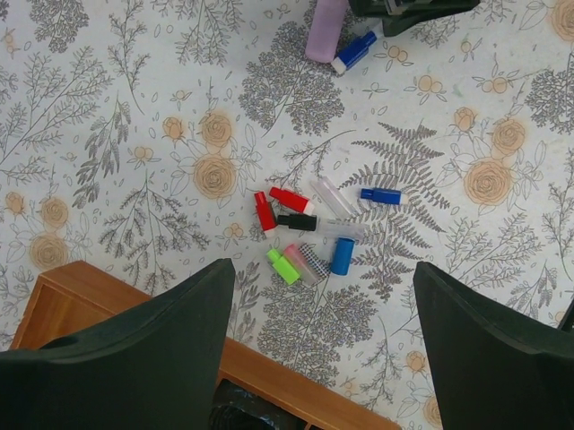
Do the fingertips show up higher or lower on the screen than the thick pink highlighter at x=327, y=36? Lower.
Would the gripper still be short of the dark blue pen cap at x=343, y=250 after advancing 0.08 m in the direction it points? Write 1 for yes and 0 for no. 1
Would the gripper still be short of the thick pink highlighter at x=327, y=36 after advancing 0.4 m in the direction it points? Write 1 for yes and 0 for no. 0
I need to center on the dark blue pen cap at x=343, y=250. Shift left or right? Right.
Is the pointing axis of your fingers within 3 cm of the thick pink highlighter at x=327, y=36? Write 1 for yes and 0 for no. 1
